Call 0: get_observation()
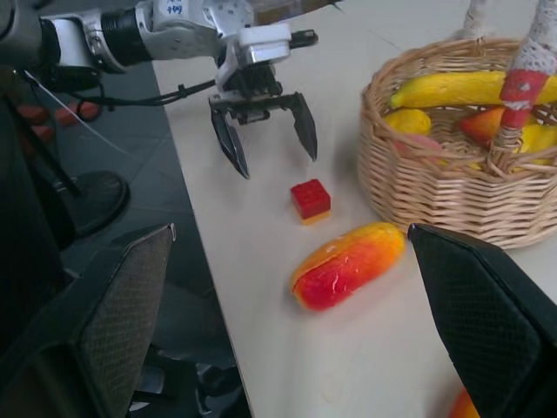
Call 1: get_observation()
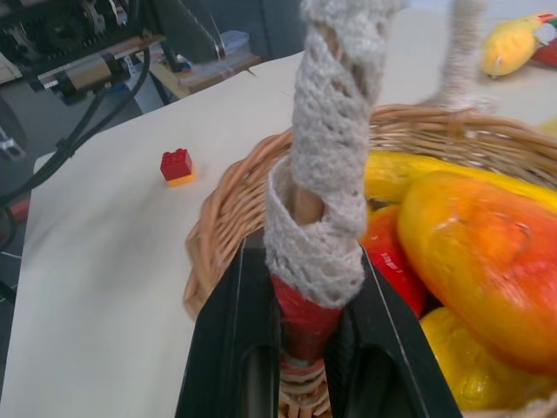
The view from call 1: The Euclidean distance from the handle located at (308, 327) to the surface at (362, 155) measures 3 centimeters.
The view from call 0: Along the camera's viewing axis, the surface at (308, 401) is 24 centimeters out.
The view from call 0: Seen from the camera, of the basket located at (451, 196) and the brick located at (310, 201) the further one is the brick.
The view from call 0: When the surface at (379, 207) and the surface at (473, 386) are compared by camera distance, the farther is the surface at (379, 207).
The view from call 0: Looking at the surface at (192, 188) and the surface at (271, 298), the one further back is the surface at (192, 188).
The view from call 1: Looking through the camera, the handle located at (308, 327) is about 6 centimeters away.
